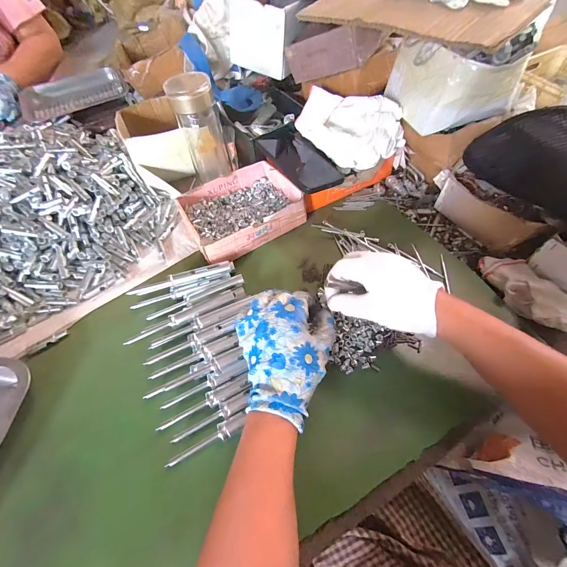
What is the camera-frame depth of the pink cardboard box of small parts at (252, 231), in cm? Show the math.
Edge pixels: (190, 237), (294, 185)
Physical size across the line of sight ≈ 19.3 cm
Apparent size = √((294 - 190)² + (237 - 185)²) = 116 px
Focal length ≈ 290 px
Distance = focal length · physical size / apparent size = 290 · 19.3 / 116 = 48.2 cm
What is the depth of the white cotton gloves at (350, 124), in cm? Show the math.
Edge pixels: (295, 127), (402, 127)
Physical size across the line of sight ≈ 17.7 cm
Apparent size = 402 - 295 = 107 px
Distance = focal length · physical size / apparent size = 290 · 17.7 / 107 = 48.0 cm
